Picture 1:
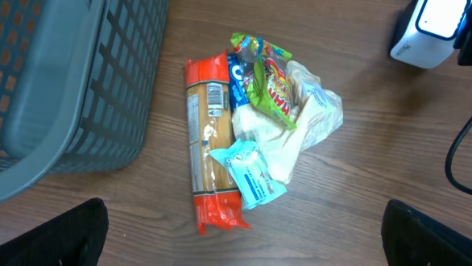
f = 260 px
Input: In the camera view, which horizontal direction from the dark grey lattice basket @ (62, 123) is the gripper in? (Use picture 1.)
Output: right
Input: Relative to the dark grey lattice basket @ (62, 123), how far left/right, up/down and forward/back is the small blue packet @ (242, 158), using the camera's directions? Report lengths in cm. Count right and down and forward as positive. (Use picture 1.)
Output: 14.7, 5.3, 18.0
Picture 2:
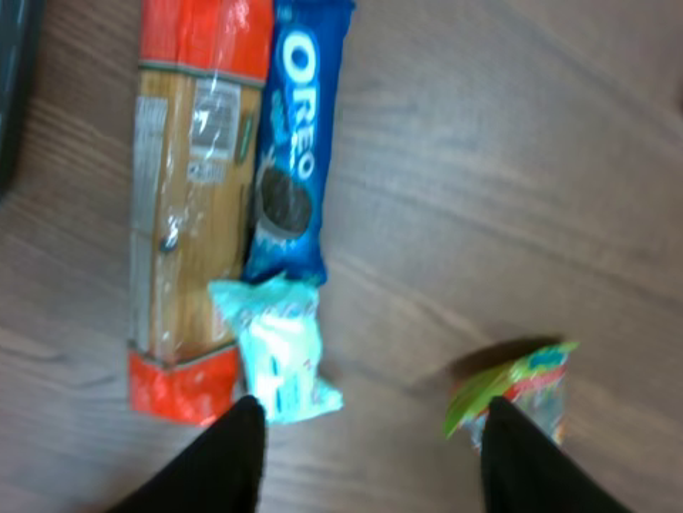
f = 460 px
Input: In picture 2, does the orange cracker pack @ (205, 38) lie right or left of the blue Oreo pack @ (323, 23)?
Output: left
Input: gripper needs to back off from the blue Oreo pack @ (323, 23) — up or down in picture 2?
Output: down
